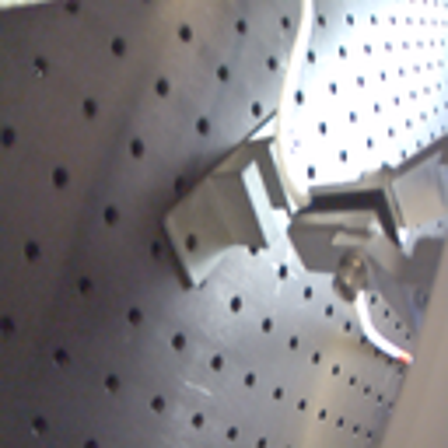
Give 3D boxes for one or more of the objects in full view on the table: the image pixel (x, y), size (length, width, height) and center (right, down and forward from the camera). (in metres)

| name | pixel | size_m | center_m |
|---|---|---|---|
| metal bracket | [243, 201] | [0.070, 0.039, 0.028] | [0.009, -0.006, 0.170] |

